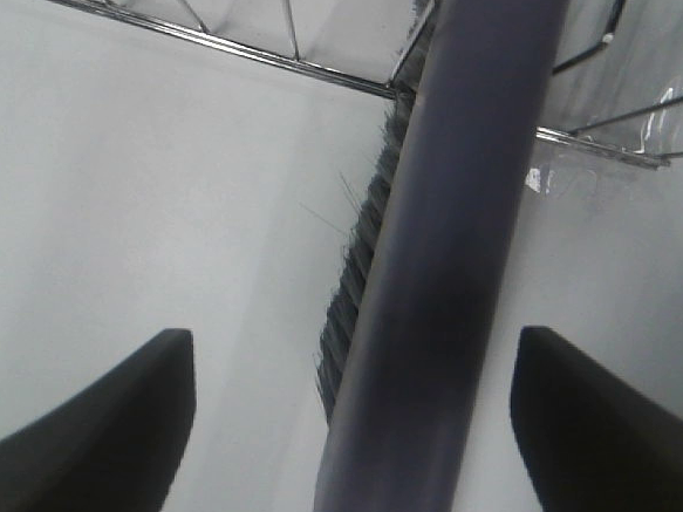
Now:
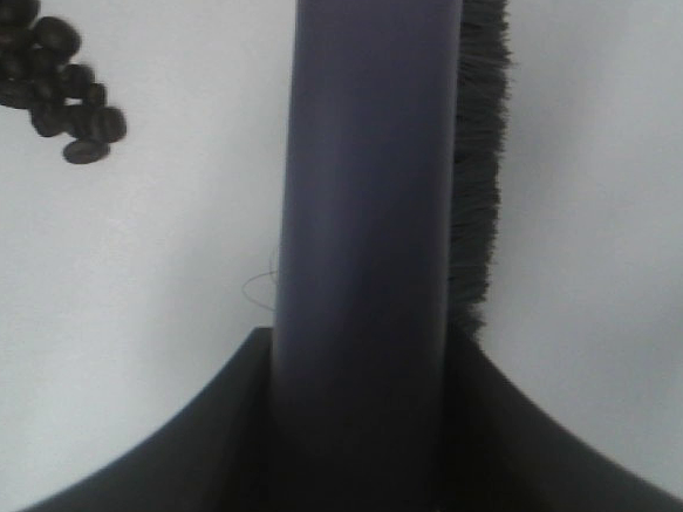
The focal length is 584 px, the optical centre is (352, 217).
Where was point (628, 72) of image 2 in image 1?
[58, 234]
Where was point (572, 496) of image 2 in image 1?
on the gripper
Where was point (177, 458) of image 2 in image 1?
on the gripper
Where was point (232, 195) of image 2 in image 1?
out of view
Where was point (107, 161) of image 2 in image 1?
out of view
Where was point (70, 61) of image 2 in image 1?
out of view
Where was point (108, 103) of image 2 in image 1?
out of view
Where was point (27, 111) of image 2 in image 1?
out of view
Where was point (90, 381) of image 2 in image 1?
out of view
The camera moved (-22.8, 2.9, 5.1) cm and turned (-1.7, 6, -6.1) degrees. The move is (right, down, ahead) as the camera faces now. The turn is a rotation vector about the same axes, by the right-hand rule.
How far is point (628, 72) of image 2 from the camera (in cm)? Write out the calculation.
In image 1: (58, 234)
Lens distortion: small
Without the rotation = (58, 234) rotated by (1.7, -6, 6.1) degrees = (-22, 181)
Shift in x = -22 − 628 = -650 px
Pixels from centre = -22 − 352 = -374 px
Depth = (focal length × move right − pixels from centre × move ahead) ÷ shift = (584 × (-22.8) − (-374) × 5.1) ÷ (-650) = (-13315.2 − (-1907.4)) ÷ (-650) = -11407.8 ÷ (-650) = 17.6 cm
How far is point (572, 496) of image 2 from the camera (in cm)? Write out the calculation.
In image 1: it moves with the camera, so can't triangulate
Depth by eye ≈ 6.4 cm
